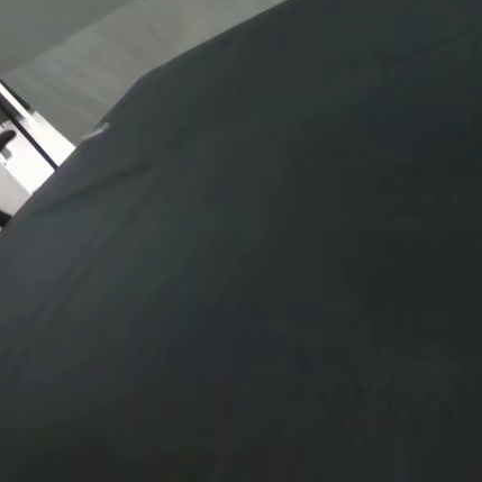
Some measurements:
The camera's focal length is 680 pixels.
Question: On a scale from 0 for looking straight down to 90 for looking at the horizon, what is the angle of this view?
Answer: 64 degrees.

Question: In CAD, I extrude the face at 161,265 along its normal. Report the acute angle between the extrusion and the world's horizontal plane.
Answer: 90 degrees.

